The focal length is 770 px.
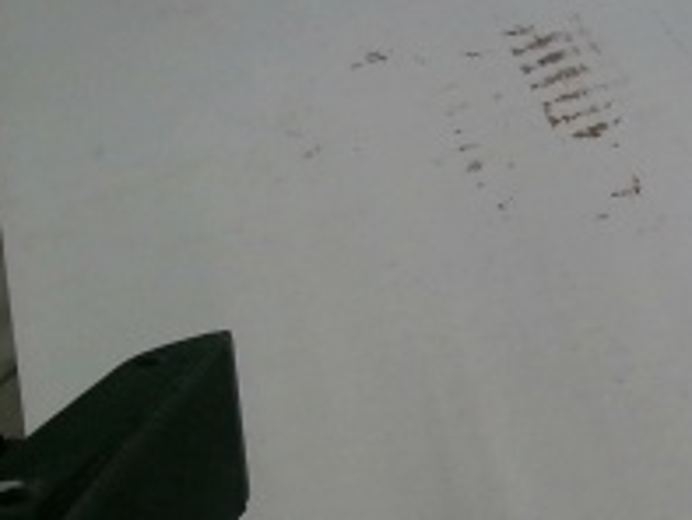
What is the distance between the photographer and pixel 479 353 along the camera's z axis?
275mm

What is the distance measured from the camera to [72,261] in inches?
12.47

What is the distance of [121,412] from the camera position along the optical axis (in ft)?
0.264

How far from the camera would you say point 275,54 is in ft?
1.187

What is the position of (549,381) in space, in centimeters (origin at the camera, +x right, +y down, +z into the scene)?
(7.3, 4.3, 26.5)

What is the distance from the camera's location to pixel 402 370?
275 mm

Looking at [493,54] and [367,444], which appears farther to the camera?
[493,54]

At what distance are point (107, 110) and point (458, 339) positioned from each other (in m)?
0.183

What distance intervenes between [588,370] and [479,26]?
17.7 cm

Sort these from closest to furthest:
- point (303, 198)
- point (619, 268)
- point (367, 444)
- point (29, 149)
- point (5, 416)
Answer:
point (367, 444) → point (619, 268) → point (303, 198) → point (29, 149) → point (5, 416)

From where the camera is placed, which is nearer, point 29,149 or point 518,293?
point 518,293

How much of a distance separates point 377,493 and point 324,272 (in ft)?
0.291

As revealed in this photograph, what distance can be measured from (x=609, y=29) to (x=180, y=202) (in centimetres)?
20.7

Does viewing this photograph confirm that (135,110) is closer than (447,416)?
No

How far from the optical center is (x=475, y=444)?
0.257m

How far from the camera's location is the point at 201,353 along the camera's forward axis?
0.093 metres

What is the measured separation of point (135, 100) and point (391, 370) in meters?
0.169

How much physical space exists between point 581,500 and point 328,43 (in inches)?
9.07

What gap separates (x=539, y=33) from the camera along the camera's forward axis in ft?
1.156

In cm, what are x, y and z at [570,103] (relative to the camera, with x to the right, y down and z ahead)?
(9.9, -6.9, 32.9)

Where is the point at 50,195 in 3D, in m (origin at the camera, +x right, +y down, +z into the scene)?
(-0.113, -0.025, 0.334)

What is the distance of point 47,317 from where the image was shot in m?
0.305

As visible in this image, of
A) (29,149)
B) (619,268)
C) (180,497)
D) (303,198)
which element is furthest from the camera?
(29,149)
